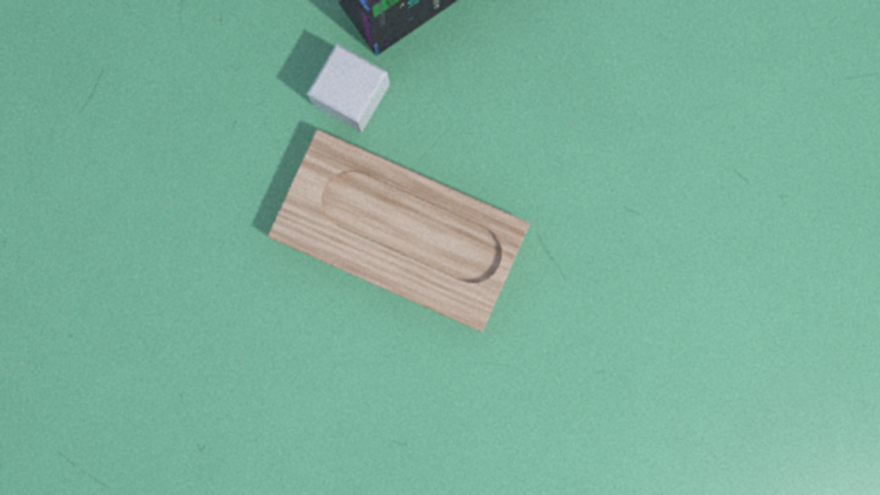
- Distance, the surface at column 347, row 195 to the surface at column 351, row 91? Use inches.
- 1.9 inches
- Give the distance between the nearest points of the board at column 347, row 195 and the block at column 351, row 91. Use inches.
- 0.3 inches
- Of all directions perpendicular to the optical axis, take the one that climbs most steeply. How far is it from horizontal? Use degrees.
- 5°
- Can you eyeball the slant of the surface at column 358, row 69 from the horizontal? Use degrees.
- 1°
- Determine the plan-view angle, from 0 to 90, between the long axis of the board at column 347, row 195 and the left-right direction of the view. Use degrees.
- 24°
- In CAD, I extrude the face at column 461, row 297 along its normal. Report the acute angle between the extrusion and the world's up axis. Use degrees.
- 0°
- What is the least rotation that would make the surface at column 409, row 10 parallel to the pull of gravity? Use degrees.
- 0°
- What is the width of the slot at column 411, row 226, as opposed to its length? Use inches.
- 1.1 inches
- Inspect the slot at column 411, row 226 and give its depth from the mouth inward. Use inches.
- 0.2 inches
